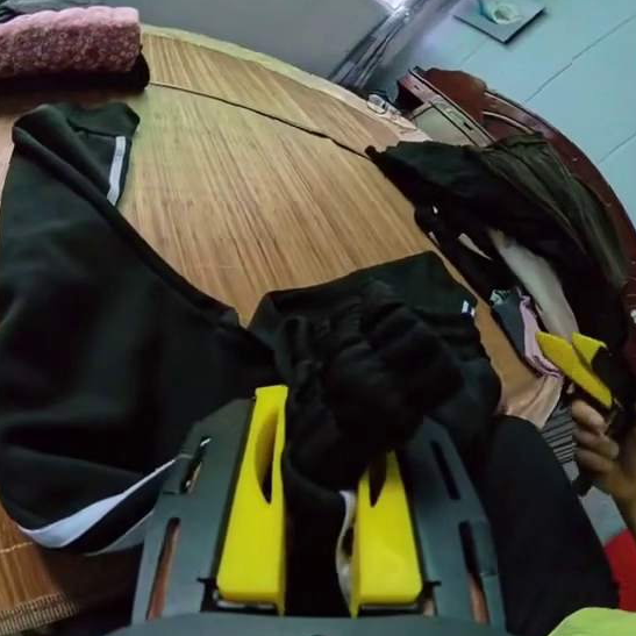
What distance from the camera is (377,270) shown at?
0.538 m

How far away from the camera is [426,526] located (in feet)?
0.209

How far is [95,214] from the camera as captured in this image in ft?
0.886

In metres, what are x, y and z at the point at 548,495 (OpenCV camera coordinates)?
(0.362, 0.251, 0.378)

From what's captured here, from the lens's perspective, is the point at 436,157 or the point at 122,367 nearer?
the point at 122,367

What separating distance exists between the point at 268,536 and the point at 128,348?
8.46 inches

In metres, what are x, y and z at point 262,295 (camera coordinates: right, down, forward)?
(-0.061, -0.026, 0.364)

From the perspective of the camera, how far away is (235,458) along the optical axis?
8.3 centimetres

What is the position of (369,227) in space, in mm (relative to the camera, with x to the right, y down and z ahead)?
(98, -179, 637)

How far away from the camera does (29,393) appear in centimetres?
15.7

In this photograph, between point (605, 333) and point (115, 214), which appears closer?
point (115, 214)

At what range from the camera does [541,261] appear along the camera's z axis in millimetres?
871

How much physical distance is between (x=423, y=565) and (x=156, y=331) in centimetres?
25.7

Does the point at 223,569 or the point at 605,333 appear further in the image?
the point at 605,333

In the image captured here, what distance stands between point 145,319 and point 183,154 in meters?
0.337

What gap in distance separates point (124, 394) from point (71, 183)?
0.241 m

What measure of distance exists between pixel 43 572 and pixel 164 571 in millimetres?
168

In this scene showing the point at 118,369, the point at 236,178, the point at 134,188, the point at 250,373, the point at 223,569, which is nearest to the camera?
the point at 223,569

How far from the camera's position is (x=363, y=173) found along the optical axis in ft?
2.770

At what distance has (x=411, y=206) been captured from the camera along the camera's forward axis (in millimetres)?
923

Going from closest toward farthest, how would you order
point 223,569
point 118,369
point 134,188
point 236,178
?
point 223,569 < point 118,369 < point 134,188 < point 236,178

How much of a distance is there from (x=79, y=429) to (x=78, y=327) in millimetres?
80

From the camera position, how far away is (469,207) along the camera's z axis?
93.2 cm
